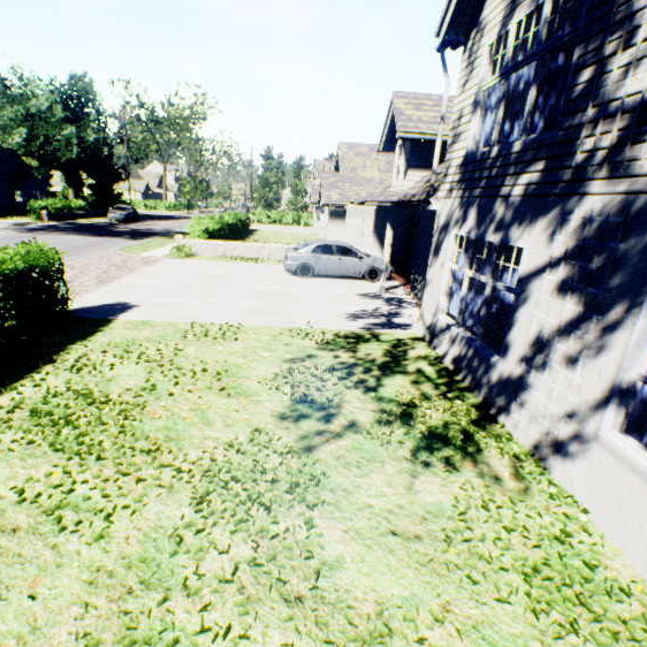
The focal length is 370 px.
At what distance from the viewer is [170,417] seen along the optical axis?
5.51 meters

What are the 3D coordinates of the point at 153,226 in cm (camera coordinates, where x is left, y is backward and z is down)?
(1713, -3632, -981)

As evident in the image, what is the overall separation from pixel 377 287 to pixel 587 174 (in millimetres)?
11063

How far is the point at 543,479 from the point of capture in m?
4.90

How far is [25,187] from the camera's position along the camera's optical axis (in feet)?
135

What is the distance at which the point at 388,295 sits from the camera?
14301mm

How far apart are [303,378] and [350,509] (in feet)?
10.4

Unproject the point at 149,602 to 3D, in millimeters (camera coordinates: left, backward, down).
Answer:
(1443, -3008, 2301)

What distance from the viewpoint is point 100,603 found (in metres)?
2.96

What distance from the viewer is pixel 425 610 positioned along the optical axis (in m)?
3.18

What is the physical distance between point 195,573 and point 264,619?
0.74 meters

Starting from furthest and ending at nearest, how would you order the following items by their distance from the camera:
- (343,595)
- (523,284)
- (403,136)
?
1. (403,136)
2. (523,284)
3. (343,595)

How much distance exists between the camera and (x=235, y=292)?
1293 centimetres

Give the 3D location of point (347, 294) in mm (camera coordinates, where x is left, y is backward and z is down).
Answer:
(-872, -13995, -1122)

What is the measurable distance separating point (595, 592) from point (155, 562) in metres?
4.01

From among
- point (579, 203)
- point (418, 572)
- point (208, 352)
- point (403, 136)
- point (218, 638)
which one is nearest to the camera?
point (218, 638)

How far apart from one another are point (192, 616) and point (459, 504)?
2.99 metres

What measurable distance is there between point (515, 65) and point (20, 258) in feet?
32.9

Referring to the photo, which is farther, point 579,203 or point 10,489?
point 579,203

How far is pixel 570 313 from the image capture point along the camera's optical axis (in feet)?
15.6

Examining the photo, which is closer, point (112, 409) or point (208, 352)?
point (112, 409)

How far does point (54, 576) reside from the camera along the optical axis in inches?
123
